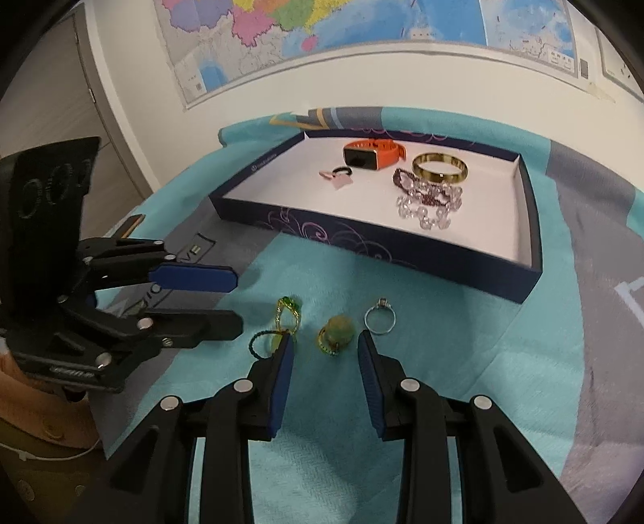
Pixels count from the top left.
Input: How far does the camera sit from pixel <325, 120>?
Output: I'd say 0.364 meters.
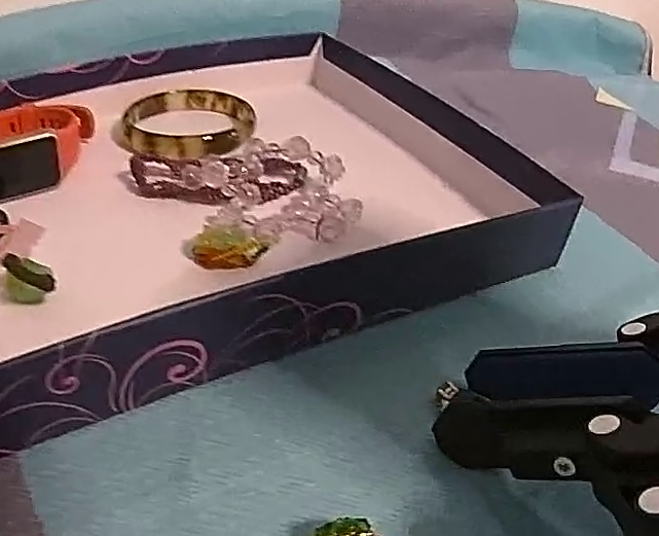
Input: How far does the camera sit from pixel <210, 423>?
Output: I'd say 0.157 meters.
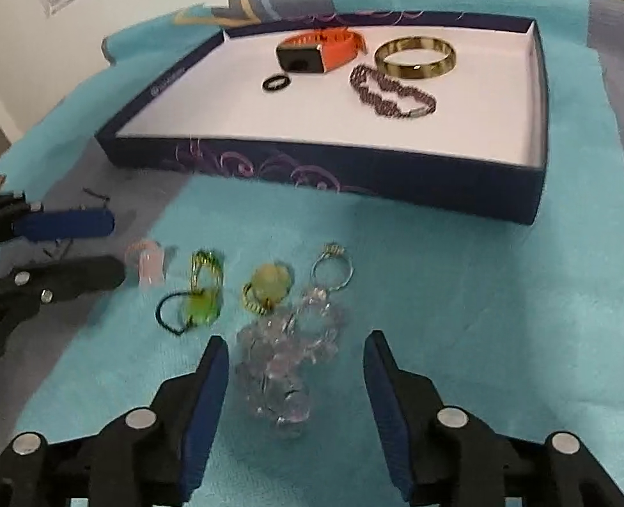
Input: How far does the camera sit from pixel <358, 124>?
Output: I'd say 0.225 meters.
